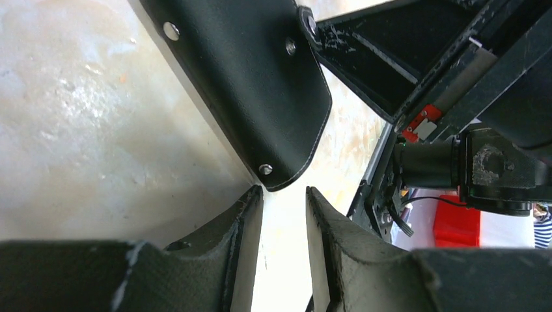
Give the depth of the spot at pixel (21, 158) relative to the camera. Use cm. Round it. Just the number.

8

Give the depth of the spot at pixel (87, 86) relative to the camera. Use cm. Round it. Just the number.

9

Give the depth of the spot at pixel (139, 73) relative to the camera. Use cm. Round it. Just the number.

10

Give the depth of the spot at pixel (9, 194) relative to the camera. Use cm. Round it. Just the number.

8

Give the depth of the spot at pixel (487, 86) relative to the camera. Use cm. Round it. Just the number.

11

Give the depth of the spot at pixel (378, 152) relative to the camera. Use cm. Round it. Just the number.

31

